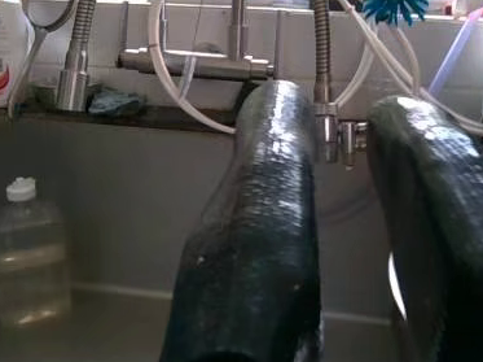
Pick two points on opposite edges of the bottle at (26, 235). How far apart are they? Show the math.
Real size ≈ 16.8 cm
Opposite edges: (22, 177), (34, 321)
Size in pixels = √((34 - 22)² + (321 - 177)²) = 144 px
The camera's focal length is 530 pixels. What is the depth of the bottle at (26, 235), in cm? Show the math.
Distance = focal length · real size / size in pixels = 530 · 16.8 / 144 = 61.8 cm
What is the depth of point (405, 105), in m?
0.09
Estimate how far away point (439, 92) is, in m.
0.57
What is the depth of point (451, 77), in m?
0.57
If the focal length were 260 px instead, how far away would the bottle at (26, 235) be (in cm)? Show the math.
Distance = focal length · real size / size in pixels = 260 · 16.8 / 144 = 30.3 cm
